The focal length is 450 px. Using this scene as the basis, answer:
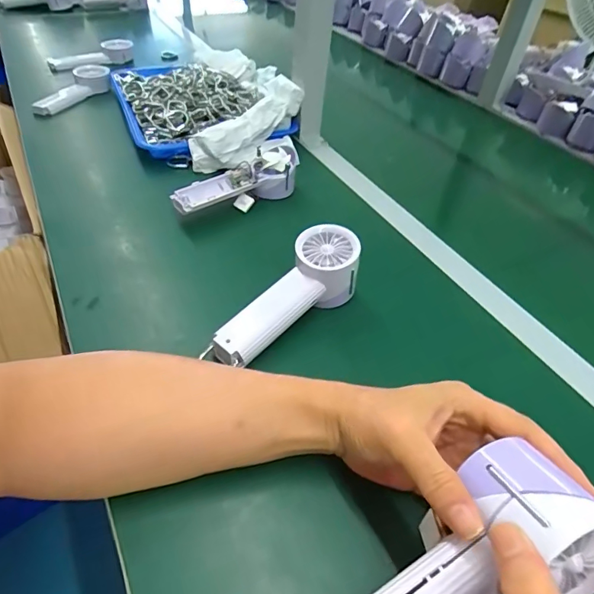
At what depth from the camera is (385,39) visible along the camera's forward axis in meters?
1.161

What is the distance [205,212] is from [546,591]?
50.4cm

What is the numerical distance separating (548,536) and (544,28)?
1479mm

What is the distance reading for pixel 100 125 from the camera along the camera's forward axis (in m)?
0.726

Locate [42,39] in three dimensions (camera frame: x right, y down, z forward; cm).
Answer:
(-65.1, -65.7, 112.6)

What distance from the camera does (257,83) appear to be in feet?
2.589

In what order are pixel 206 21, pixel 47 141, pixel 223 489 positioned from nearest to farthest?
pixel 223 489 → pixel 47 141 → pixel 206 21

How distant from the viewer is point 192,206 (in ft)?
1.771

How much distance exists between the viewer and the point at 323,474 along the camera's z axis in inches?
13.11

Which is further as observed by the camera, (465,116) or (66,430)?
(465,116)

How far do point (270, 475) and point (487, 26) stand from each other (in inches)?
49.95

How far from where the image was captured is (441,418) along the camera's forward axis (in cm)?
28.7

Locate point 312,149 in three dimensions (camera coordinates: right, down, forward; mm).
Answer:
(25, -243, 735)

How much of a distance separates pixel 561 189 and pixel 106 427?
93.2 cm

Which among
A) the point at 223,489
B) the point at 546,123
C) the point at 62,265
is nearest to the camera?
the point at 223,489

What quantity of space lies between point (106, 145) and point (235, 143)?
20.2 centimetres

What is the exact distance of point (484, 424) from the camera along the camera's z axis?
11.40 inches

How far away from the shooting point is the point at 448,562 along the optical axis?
23.0cm

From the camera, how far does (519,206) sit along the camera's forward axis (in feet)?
3.274

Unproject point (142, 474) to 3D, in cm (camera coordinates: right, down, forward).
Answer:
(-10.7, 12.2, 30.5)

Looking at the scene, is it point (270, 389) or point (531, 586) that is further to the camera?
point (270, 389)

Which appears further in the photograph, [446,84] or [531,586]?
[446,84]

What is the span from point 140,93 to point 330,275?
0.532 meters
